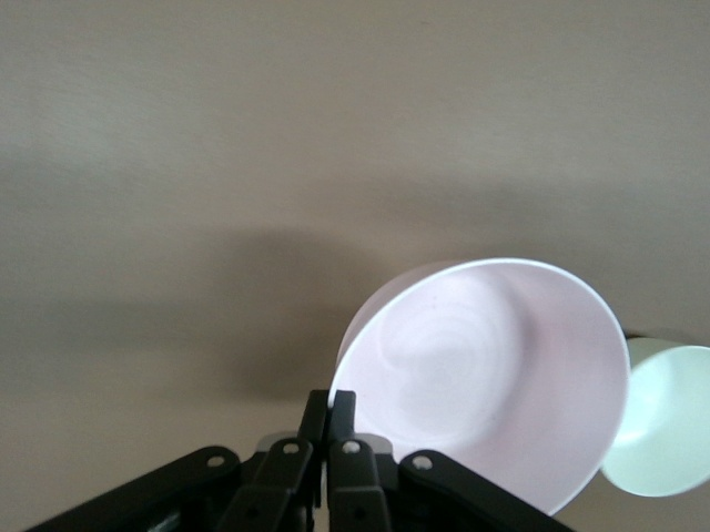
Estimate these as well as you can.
Say whether the white bowl at x=661, y=415 is located less than 0.75 m from the camera that shot this.
yes
The point at x=548, y=466 to the white bowl at x=661, y=415, how far? (Unit: metres)
roughly 0.219 m
Of the two, the point at x=548, y=466 and the point at x=251, y=263, which is closest to the camera?
the point at x=548, y=466
